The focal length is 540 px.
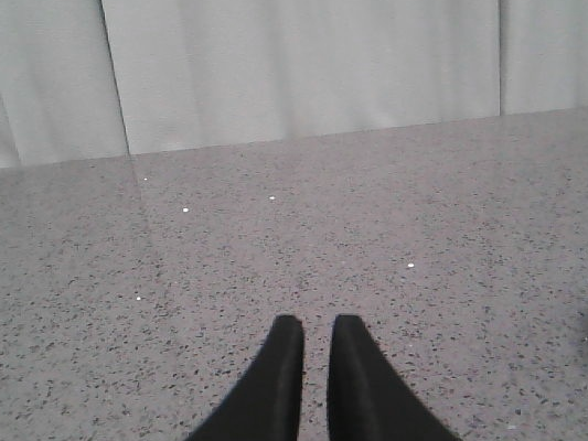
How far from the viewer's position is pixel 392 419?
7.6 centimetres

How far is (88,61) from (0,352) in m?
0.372

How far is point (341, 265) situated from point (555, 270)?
12.5 centimetres

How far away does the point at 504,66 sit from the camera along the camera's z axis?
617 millimetres

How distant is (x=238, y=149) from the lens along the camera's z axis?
1.984 feet

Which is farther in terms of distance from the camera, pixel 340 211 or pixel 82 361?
pixel 340 211

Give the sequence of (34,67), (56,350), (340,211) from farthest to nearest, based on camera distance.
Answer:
(34,67), (340,211), (56,350)

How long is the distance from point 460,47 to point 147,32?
34.4 centimetres

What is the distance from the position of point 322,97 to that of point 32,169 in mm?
329

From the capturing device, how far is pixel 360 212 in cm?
41.4

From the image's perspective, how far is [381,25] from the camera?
59.3 cm

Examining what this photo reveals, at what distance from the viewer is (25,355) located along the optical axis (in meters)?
0.292

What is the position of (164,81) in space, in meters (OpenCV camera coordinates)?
(-0.139, -0.151, 0.590)

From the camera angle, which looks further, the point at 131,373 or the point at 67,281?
the point at 67,281

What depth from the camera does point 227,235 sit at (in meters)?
0.400

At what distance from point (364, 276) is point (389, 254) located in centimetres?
3.2

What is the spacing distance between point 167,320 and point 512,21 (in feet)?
1.673

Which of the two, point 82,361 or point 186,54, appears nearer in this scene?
point 82,361

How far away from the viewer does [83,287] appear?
35.2cm

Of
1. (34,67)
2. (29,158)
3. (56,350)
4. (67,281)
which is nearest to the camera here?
(56,350)

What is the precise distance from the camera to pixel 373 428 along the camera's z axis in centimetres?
7.4

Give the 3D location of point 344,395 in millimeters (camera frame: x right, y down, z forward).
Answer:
(8, 29, 91)

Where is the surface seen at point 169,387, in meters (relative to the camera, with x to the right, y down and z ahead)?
(-0.057, 0.076, 0.256)
